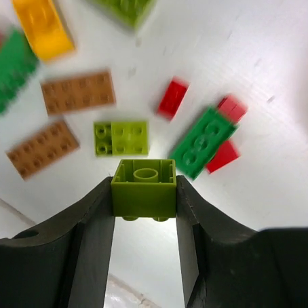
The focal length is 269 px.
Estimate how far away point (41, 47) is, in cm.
22.3
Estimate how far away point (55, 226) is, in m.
0.081
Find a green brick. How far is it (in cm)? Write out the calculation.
Position in the image: (202, 142)
Edges: (178, 170), (224, 115)
Size in the image = sqrt((224 - 178)**2 + (170 - 115)**2) = 72 px
Actual size ~ 6.4 cm
Depth = focal length * actual size / size in the image = 269 * 6.4 / 72 = 23.9 cm
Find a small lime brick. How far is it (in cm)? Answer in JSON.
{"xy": [144, 186], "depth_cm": 13.2}
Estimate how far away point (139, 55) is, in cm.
23.9
